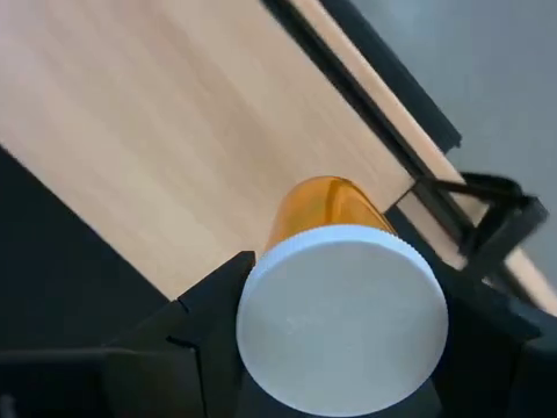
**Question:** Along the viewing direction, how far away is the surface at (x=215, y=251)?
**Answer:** 28.3 centimeters

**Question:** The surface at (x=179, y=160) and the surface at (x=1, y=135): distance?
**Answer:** 11.6 centimeters

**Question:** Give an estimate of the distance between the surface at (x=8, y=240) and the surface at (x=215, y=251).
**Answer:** 15.9 centimeters

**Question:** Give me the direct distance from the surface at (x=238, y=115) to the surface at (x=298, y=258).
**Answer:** 21.3 centimeters

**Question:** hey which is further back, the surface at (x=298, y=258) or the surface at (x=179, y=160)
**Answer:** The surface at (x=179, y=160)

